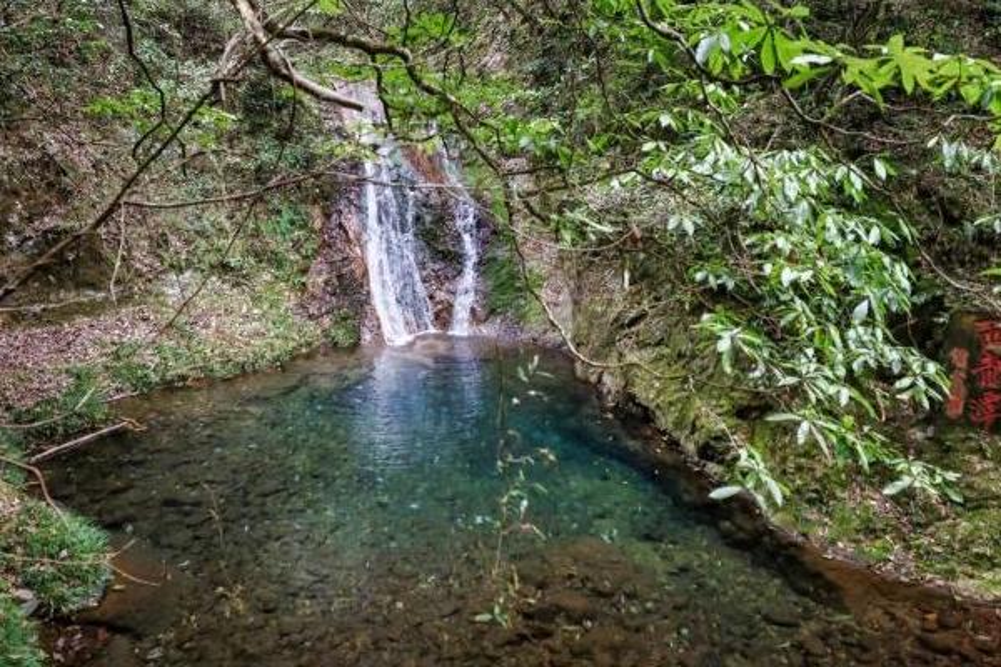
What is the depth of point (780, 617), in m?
4.762
